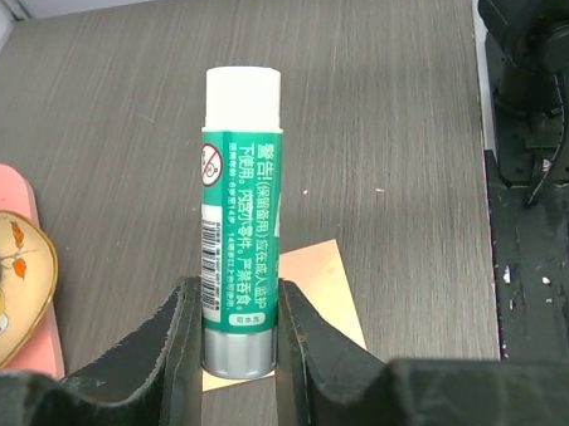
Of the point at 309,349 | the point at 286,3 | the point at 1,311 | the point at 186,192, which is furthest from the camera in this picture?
the point at 286,3

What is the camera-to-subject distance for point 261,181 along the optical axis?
113 mm

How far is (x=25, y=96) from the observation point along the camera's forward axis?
0.699 m

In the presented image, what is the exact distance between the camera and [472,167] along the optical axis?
48.0 centimetres

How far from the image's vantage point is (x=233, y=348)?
0.382 ft

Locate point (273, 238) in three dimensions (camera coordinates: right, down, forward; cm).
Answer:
(-0.3, 0.6, 11.8)

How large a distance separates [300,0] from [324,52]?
0.362 feet

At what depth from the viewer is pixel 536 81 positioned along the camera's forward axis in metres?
0.441

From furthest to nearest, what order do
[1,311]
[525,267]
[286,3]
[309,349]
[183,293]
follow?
[286,3]
[1,311]
[525,267]
[183,293]
[309,349]

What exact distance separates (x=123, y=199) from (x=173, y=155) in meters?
0.076

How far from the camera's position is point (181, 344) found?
0.305ft

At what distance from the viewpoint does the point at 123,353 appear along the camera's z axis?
3.37 inches

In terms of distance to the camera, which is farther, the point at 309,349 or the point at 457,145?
the point at 457,145

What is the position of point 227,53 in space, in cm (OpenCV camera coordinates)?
(-7.5, -20.7, 64.4)

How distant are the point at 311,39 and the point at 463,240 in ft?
1.059

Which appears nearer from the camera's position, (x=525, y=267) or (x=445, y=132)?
(x=525, y=267)

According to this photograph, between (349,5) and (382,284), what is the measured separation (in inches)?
15.06

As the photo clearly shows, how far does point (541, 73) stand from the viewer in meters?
0.415

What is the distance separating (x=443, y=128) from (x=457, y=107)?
3.1 centimetres

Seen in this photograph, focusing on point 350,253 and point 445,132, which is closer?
point 350,253

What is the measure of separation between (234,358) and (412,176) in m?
0.402

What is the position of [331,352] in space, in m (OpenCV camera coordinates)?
(0.008, 0.025, 0.088)

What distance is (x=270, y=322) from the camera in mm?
120
